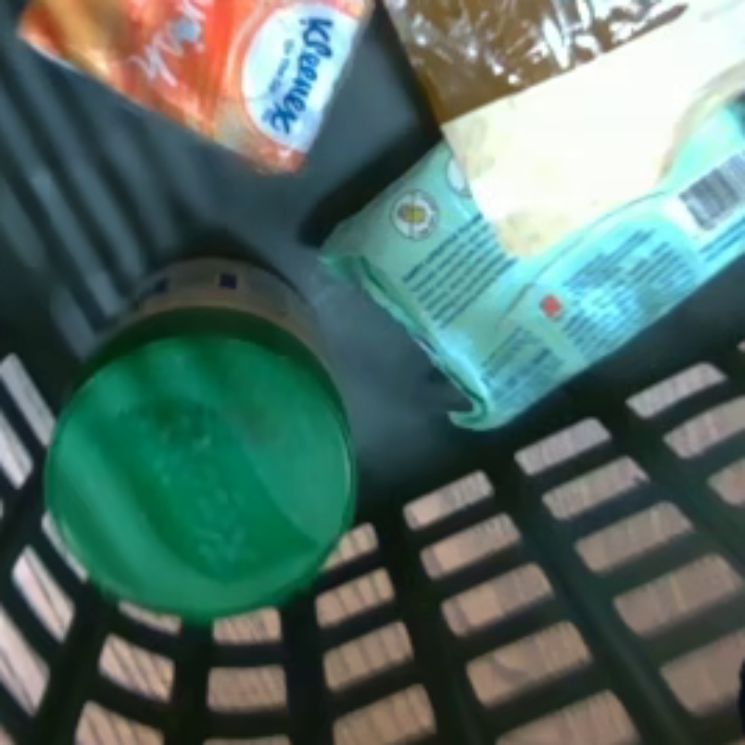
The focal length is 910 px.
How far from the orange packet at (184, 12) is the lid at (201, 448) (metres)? 0.100 metres.
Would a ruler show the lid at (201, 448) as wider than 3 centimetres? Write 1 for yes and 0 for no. 1
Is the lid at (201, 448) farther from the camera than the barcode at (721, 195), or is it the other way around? The barcode.
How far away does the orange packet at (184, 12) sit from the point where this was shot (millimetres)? 203 millimetres.
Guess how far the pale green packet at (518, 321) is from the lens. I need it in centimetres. 23.3 centimetres.
